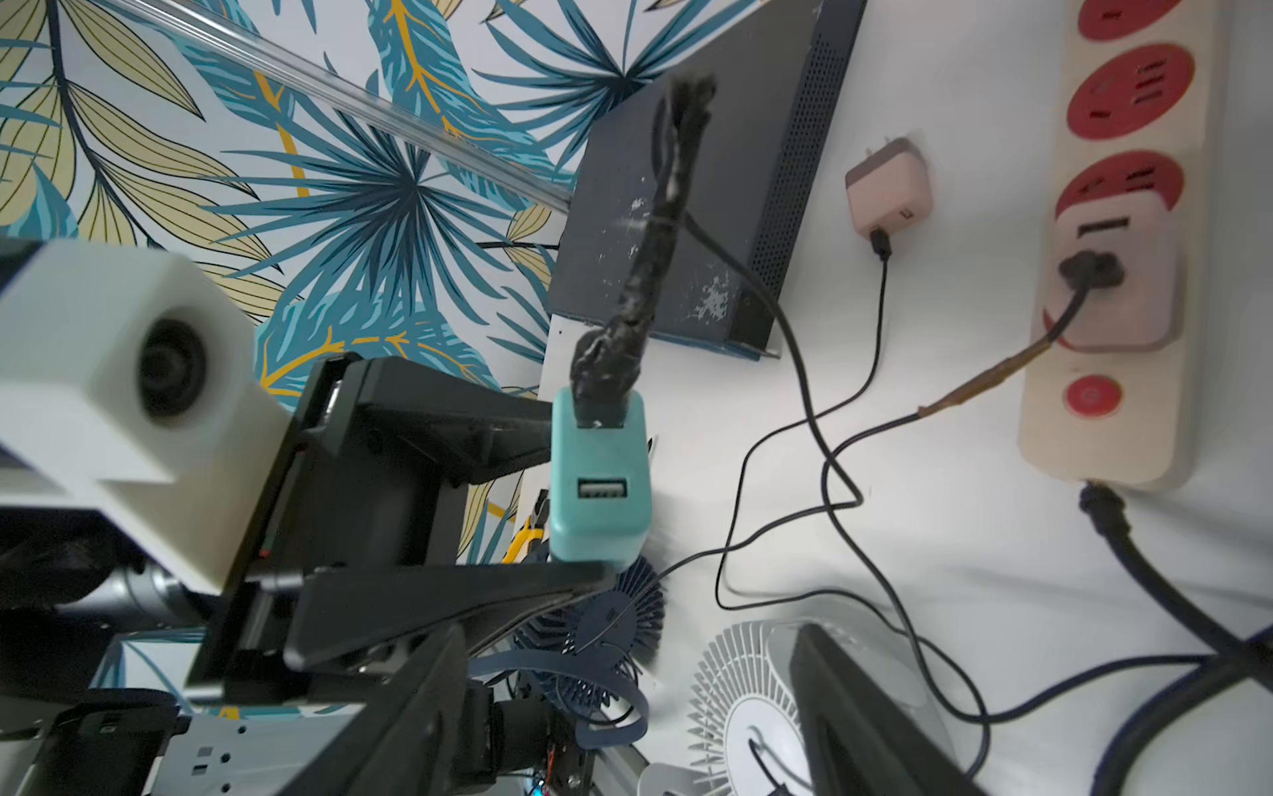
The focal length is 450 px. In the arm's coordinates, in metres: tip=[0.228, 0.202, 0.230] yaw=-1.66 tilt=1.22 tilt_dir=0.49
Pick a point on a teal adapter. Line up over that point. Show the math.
Teal adapter: pixel (600, 481)
Spot straight below the gripper: (1023, 635)
Gap right in the picture: about -0.008 m
Gap up in the picture: about 0.034 m
Picture right, in the arm's axes = (cos(yaw), sin(yaw)) = (cos(-1.66), sin(-1.66)) = (-0.089, -0.996)
Picture up, in the arm's axes = (-sin(yaw), cos(yaw)) = (0.996, -0.089)
Move = gap right * picture right + gap up * picture up = -0.008 * (-0.089, -0.996) + 0.034 * (0.996, -0.089) = (0.035, 0.005) m
Goal = tip + move = (0.228, 0.202) + (0.035, 0.005) = (0.263, 0.207) m
Length of the move = sqrt(0.035^2 + 0.005^2) = 0.035 m
Lined up already (within 0.02 m)? 0.035 >= 0.02, so no
